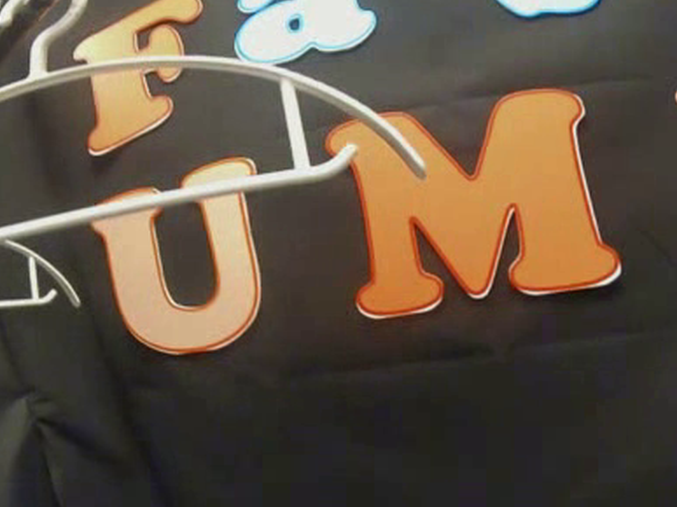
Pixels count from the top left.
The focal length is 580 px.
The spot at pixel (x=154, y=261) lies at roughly 85.0 cm from the camera.
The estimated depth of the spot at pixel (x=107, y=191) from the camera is 87.5 cm.
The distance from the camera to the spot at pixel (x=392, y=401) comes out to 73.7 cm.
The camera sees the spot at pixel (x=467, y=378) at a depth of 71.6 cm.
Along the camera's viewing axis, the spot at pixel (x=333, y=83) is 82.8 cm out.
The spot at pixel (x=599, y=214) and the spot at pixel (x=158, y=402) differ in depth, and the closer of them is the spot at pixel (x=599, y=214).
